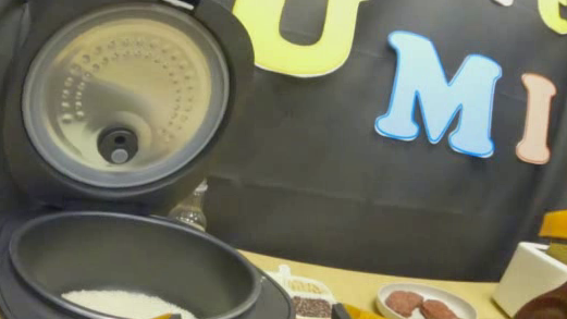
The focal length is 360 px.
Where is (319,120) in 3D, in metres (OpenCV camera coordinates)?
(0.094, -0.114, 0.892)

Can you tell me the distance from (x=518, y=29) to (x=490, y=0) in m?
0.16

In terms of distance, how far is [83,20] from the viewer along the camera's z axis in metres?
0.26

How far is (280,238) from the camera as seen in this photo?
904 mm

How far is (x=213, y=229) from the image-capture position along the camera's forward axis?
87.8cm

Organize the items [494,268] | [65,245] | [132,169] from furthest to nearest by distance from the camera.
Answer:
[494,268] > [132,169] > [65,245]

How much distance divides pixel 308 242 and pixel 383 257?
0.784ft

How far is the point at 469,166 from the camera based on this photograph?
970 mm

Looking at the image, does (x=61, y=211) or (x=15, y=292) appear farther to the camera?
(x=61, y=211)

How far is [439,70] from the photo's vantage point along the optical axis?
919 millimetres

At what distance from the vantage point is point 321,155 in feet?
2.95

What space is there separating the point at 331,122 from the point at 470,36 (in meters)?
0.58

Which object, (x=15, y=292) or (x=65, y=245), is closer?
(x=15, y=292)

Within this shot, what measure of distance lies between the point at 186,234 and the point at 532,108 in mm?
1176

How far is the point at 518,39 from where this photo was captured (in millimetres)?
957

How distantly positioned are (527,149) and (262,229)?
3.032ft

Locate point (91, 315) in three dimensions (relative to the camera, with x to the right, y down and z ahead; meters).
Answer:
(-0.114, 0.111, 0.170)

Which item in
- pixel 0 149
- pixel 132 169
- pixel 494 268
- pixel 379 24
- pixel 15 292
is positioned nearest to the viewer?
pixel 15 292

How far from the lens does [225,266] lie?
356 mm

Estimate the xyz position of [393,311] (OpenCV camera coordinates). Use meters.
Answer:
(0.209, 0.322, 0.571)

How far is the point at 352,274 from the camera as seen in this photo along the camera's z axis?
0.83 m

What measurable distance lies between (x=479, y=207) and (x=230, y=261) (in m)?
0.94

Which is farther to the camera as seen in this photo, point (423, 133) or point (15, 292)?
point (423, 133)
